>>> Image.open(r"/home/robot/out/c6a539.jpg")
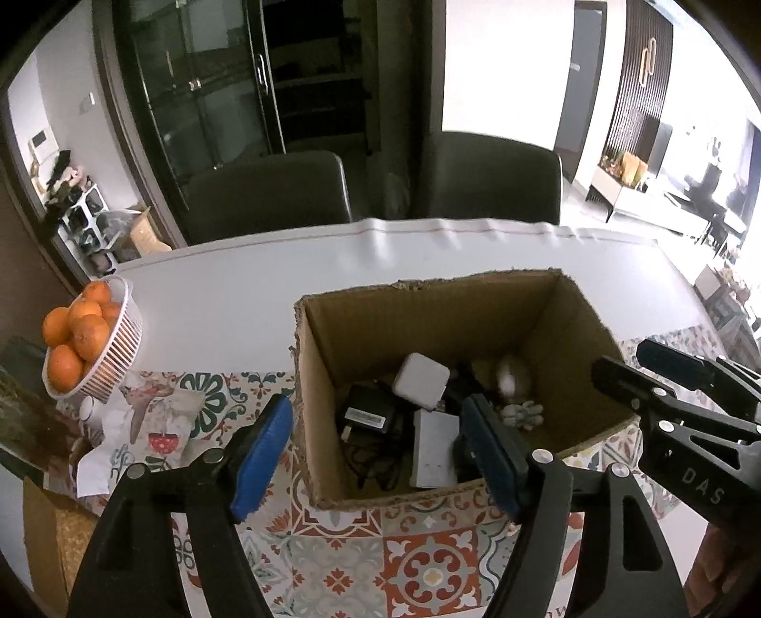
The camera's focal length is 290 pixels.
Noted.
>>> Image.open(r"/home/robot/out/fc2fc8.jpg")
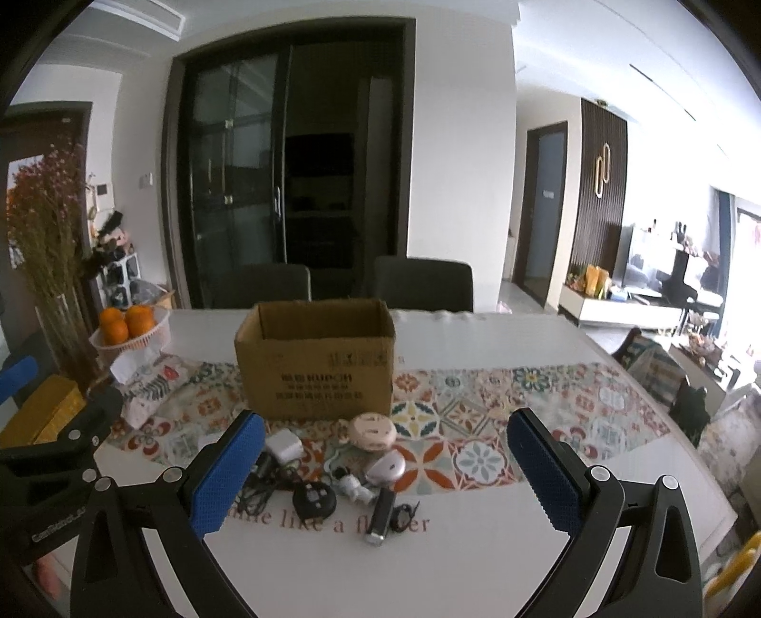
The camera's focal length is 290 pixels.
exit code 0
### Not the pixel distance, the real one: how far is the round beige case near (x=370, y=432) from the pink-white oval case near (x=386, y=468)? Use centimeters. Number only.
6.6

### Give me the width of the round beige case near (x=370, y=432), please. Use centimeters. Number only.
7.1

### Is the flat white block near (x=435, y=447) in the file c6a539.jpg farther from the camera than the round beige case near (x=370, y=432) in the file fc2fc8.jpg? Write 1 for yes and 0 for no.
0

